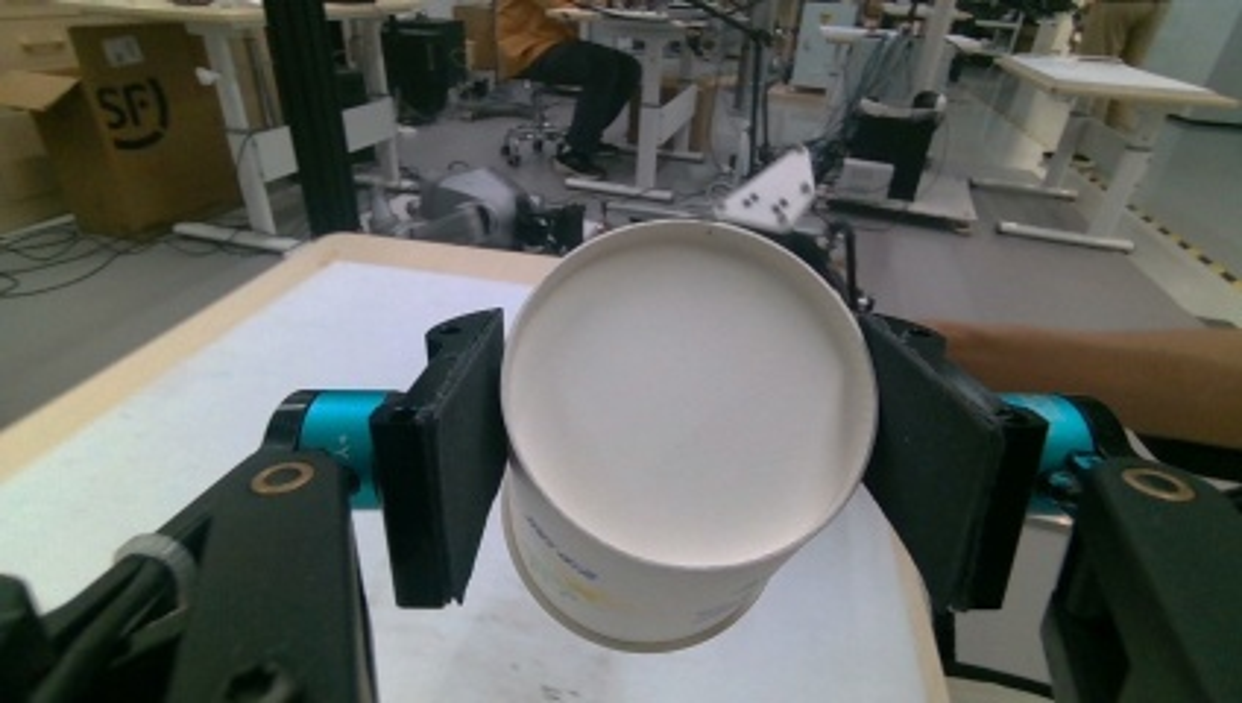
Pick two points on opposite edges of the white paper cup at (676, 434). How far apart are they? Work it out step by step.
Actual size ~ 5.0 cm
Edge pixels: (511, 434), (871, 434)
Size in pixels = 871 - 511 = 360 px
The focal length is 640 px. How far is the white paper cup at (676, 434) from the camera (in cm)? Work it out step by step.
Distance from the camera = focal length * actual size / size in pixels = 640 * 5.0 / 360 = 8.9 cm
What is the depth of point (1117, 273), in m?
2.341
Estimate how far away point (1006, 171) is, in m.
3.287
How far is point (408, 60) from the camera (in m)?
3.433
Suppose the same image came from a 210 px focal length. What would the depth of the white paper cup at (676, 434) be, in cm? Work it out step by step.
Distance from the camera = focal length * actual size / size in pixels = 210 * 5.0 / 360 = 2.9 cm
